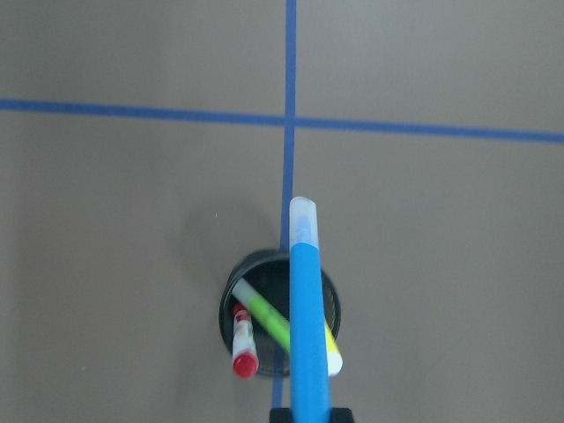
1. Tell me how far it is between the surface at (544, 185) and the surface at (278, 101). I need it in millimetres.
291 mm.
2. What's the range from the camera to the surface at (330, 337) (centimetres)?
29.1 cm.
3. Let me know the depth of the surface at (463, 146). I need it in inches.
16.4 in.
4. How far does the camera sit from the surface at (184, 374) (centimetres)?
38.2 cm.
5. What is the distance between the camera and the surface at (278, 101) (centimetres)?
39.6 cm.
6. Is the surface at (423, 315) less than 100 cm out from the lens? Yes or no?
Yes.
